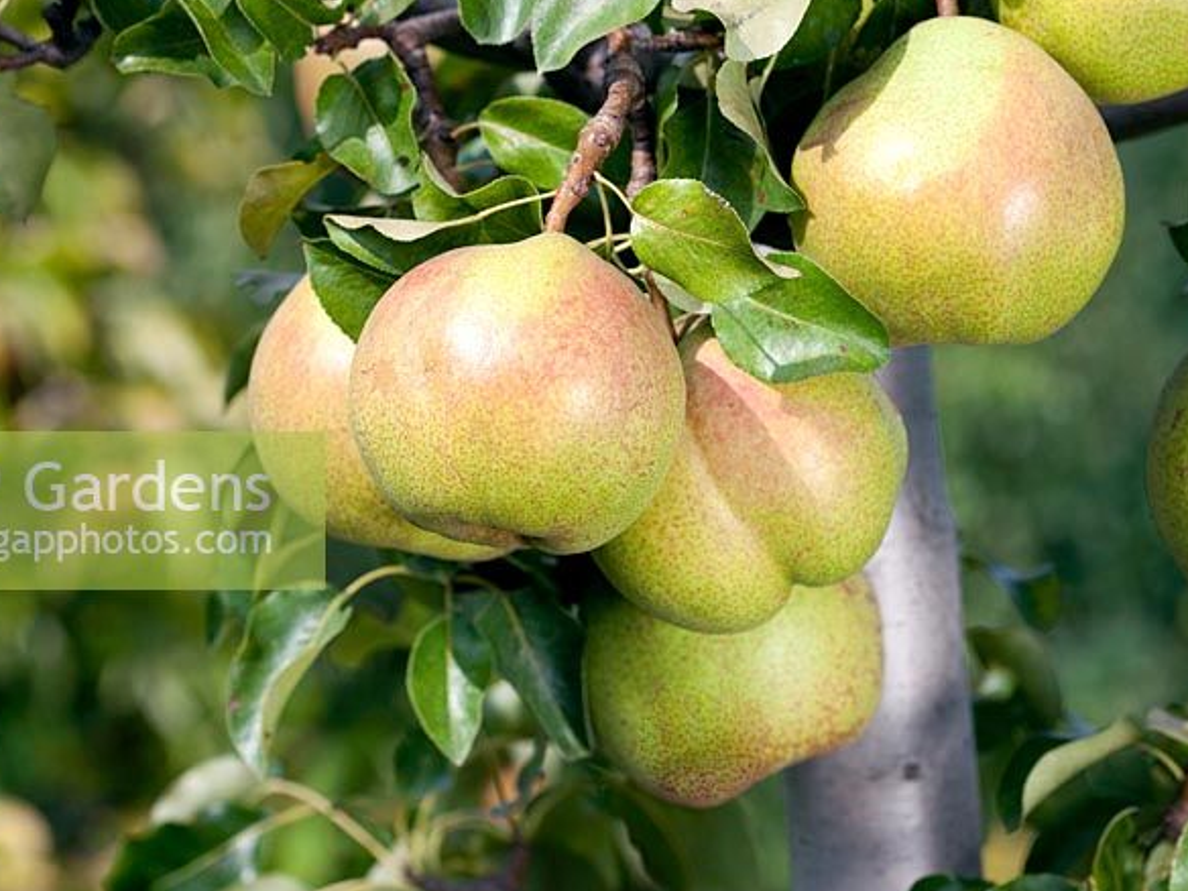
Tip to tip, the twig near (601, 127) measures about 0.05 metres.
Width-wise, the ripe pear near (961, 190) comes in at 0.08 metres.
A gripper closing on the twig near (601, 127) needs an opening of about 0.01 metres.
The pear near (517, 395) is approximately 0.08 metres in width.
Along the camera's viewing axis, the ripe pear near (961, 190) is 0.68 metres out.
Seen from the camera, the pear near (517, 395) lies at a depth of 0.64 metres.
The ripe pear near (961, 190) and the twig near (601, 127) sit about 0.09 metres from each other.
